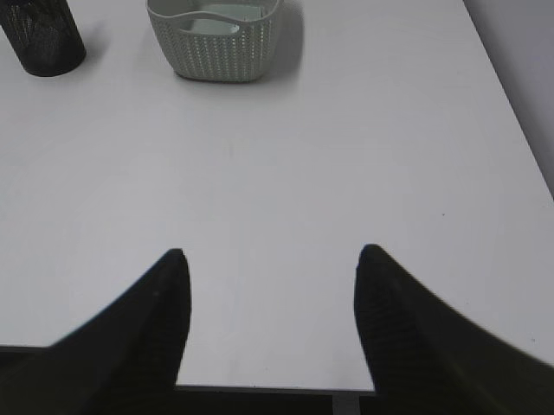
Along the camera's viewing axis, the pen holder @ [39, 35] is 48.6 centimeters out.
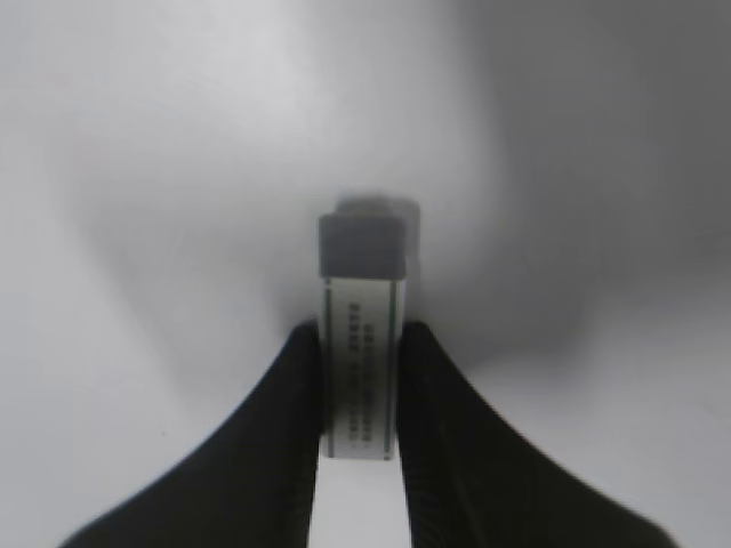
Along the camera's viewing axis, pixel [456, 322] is 10.7 centimeters out.
